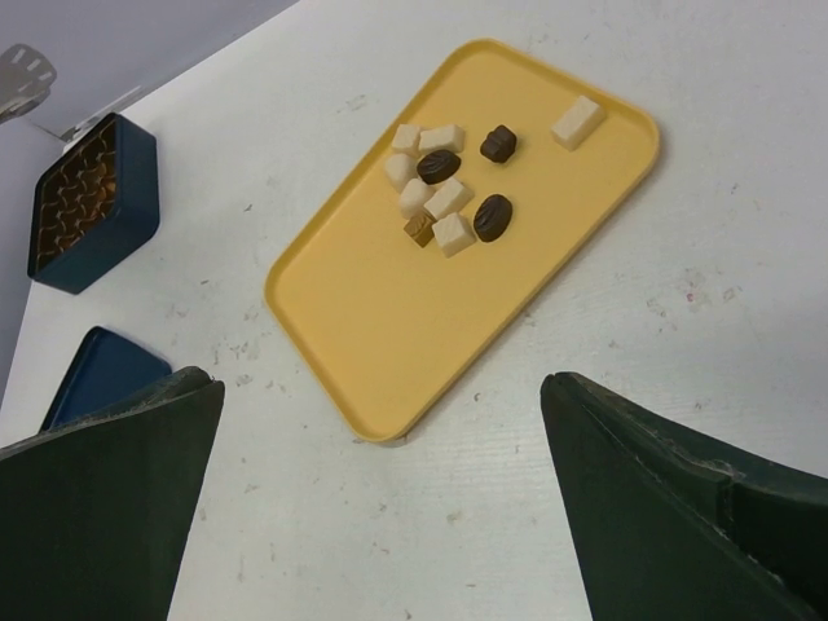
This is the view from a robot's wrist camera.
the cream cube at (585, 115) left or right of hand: Right
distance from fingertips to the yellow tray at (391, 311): 0.30 meters
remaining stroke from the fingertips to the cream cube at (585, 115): 0.28 meters
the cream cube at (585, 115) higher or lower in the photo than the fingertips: Higher
